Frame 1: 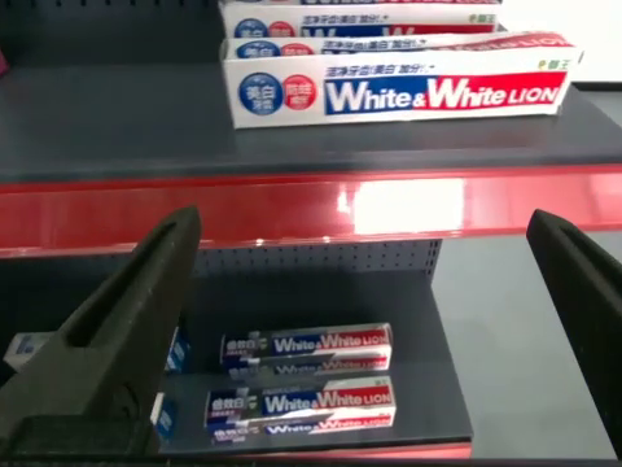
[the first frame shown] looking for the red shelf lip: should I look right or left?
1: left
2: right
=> 1
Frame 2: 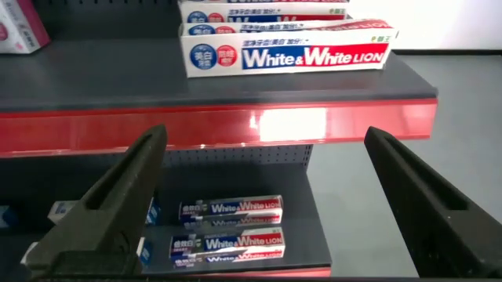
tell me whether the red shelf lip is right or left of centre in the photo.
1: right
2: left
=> 2
